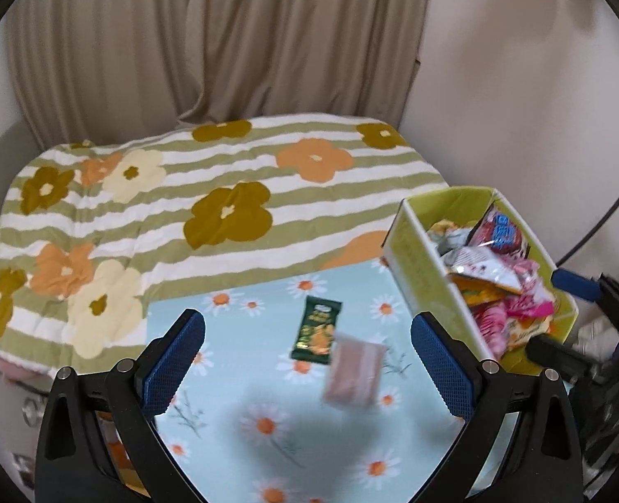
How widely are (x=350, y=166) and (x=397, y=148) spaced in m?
0.296

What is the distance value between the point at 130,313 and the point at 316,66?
1285mm

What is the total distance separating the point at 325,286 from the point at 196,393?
0.824 ft

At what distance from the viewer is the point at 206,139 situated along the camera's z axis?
3.049ft

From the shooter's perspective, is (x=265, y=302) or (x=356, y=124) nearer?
(x=265, y=302)

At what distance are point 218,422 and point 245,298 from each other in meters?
0.190

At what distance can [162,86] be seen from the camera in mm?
875

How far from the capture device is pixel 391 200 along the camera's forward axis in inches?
31.72

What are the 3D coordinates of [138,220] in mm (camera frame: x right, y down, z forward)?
(-530, -91, 657)

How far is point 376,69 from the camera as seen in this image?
1.084m

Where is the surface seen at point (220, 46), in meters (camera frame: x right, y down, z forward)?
(-0.395, -0.909, 0.802)

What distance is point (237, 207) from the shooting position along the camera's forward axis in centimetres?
72.1

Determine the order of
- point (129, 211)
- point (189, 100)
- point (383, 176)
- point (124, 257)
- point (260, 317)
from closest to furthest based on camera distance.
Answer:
point (260, 317)
point (124, 257)
point (129, 211)
point (383, 176)
point (189, 100)

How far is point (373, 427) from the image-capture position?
10.41 inches

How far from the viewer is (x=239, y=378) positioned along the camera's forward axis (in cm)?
29.2

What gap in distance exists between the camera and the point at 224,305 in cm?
35.9

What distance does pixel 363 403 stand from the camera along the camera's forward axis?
28.1 centimetres

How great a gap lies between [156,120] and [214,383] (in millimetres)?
1303

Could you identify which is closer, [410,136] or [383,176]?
[383,176]

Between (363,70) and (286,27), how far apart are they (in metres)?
0.495

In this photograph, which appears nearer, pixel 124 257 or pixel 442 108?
pixel 124 257

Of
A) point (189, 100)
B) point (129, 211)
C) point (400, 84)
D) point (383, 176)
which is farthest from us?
point (400, 84)

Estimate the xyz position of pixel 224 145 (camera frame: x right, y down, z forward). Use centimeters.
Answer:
(-34.4, -42.4, 91.9)
